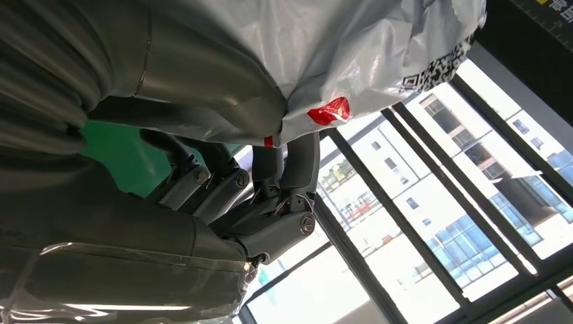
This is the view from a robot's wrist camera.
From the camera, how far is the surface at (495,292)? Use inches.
97.3
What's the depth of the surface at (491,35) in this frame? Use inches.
13.2
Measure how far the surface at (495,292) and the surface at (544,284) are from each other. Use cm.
34.9
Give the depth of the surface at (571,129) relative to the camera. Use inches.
11.9
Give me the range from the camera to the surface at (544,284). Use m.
2.349
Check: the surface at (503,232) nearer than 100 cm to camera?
No.
